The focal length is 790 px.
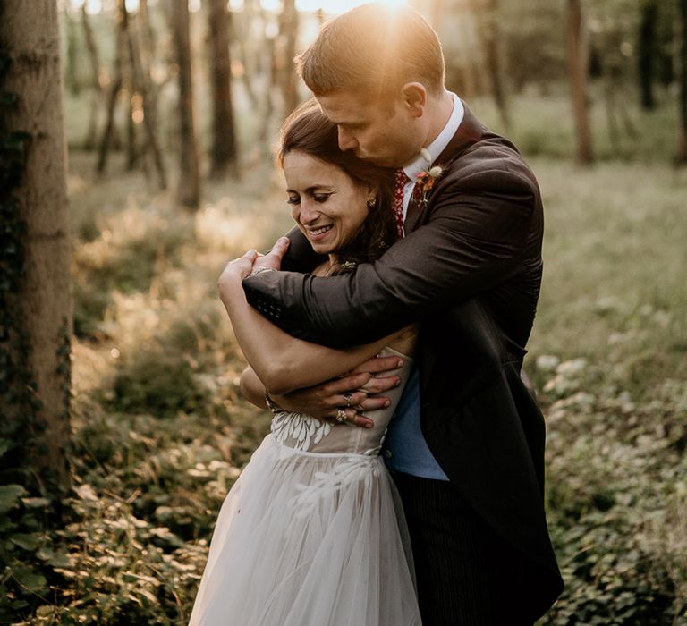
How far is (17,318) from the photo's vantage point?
3859mm

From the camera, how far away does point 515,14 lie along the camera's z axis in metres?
31.5

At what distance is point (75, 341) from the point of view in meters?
7.55

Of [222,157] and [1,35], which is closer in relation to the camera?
[1,35]

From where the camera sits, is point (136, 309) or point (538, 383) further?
point (136, 309)

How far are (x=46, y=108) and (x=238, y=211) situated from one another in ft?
33.3

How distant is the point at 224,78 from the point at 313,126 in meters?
16.1

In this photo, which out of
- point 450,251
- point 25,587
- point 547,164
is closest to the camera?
point 450,251

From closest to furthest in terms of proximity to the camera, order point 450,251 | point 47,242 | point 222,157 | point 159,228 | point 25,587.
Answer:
point 450,251
point 25,587
point 47,242
point 159,228
point 222,157

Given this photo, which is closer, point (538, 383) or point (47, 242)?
point (47, 242)

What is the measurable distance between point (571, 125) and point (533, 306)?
27.5 metres

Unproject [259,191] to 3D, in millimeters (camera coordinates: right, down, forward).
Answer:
(-1804, -2614, 17000)

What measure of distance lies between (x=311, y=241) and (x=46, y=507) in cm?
221

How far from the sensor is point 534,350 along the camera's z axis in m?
7.02

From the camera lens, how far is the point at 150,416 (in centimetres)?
564

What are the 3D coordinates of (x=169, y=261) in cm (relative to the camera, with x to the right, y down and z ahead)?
(-226, -67, 1025)

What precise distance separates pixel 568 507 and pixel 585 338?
119 inches

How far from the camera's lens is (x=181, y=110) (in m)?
14.6

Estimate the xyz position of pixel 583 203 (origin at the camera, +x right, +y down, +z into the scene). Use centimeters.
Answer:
(442, -201, 1449)

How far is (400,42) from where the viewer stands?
2.21m

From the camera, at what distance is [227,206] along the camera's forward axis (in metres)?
14.2

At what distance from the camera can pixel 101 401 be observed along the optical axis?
234 inches

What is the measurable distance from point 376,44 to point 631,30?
3264 centimetres
